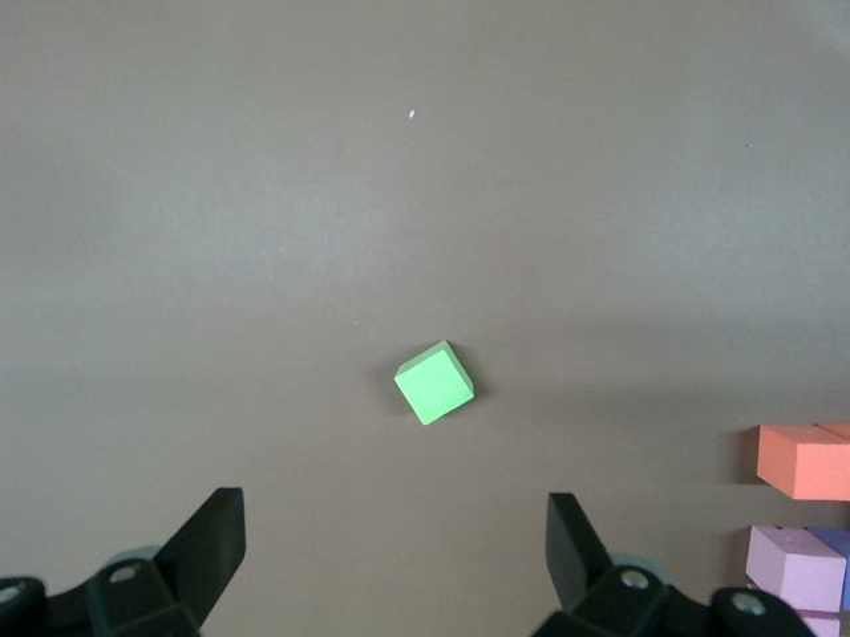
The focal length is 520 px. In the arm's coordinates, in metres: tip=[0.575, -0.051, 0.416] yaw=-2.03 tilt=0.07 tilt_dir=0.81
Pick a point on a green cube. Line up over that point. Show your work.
Green cube: at (434, 384)
Spot straight below the gripper: (442, 360)
Error right in the picture ≈ -0.007 m
Error up in the picture ≈ -0.025 m
Picture right, in the arm's axes = (cos(yaw), sin(yaw)) = (cos(-2.03), sin(-2.03)) = (-0.443, -0.896)
Picture up, in the arm's axes = (-sin(yaw), cos(yaw)) = (0.896, -0.443)
Move = error right × picture right + error up × picture up = -0.007 × (-0.443, -0.896) + (-0.025) × (0.896, -0.443) = (-0.019, 0.017) m
New position = tip + move = (0.575, -0.051) + (-0.019, 0.017) = (0.556, -0.034) m
Distance to move = √((-0.019)² + 0.017²) = 0.025 m
Lined up before moving (within 0.02 m)? 0.025 ≥ 0.02, so no
